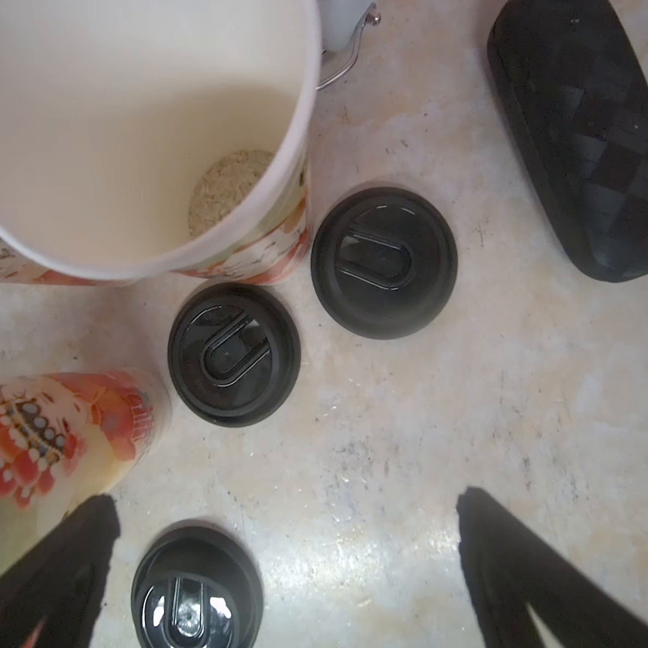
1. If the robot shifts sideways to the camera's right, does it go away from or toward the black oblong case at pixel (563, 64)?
Toward.
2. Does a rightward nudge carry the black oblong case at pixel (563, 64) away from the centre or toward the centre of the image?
Away from the centre.
